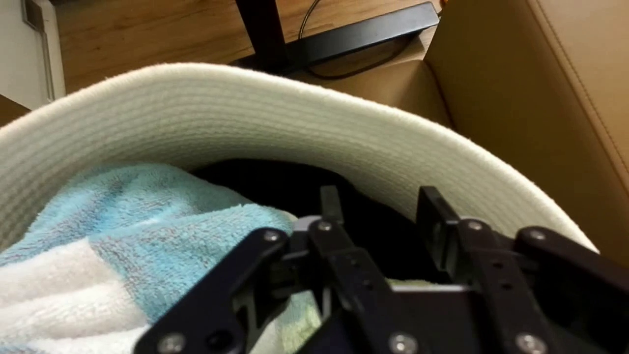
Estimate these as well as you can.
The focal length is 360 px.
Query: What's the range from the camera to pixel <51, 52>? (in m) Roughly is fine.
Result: About 1.15 m.
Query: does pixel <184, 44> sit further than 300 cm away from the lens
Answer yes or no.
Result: no
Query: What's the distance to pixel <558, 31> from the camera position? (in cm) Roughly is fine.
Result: Around 33 cm.
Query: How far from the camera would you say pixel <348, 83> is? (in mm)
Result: 585 mm from the camera.
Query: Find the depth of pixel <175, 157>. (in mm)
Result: I'd estimate 296 mm.
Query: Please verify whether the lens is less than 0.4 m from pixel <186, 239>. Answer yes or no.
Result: yes
